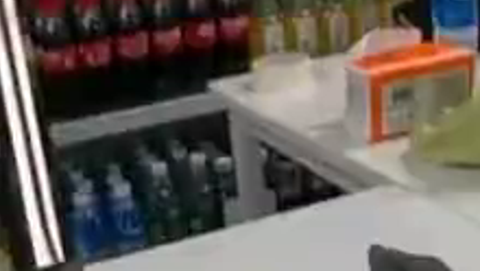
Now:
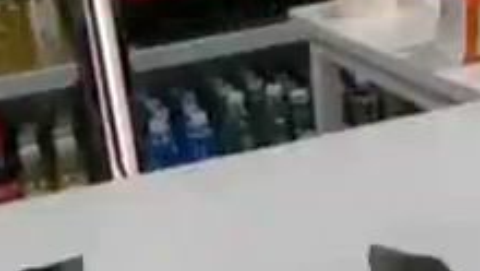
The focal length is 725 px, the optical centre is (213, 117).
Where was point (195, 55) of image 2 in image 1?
[115, 128]
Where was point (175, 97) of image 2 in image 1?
[98, 168]
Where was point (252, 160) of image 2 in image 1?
[155, 259]
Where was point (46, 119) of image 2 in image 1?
out of view
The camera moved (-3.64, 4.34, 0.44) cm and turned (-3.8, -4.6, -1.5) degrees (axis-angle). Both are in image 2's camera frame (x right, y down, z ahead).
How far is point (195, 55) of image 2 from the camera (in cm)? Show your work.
In image 1: (115, 128)
Lens distortion: small
With the camera's turn undone = (115, 128) rotated by (3.8, 4.6, 1.5) degrees = (174, 78)
Shift in y = 78 - 55 = 23 px
Pixels from centre = 78 - 117 = -39 px
Depth = (focal length · move down - pixels from centre · move ahead) / shift = (725 · 4.34 - (-39) · 0.44) / 23 = (3146.5 - (-17.16)) / 23 = 3163.66 / 23 = 137.6 cm
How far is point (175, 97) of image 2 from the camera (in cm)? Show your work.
In image 1: (98, 168)
Lens distortion: small
With the camera's turn undone = (98, 168) rotated by (3.8, 4.6, 1.5) degrees = (157, 117)
Shift in y = 117 - 97 = 20 px
Pixels from centre = 117 - 117 = 0 px
Depth = (focal length · move down - pixels from centre · move ahead) / shift = (725 · 4.34 - 0 · 0.44) / 20 = (3146.5 - 0) / 20 = 3146.5 / 20 = 157.3 cm
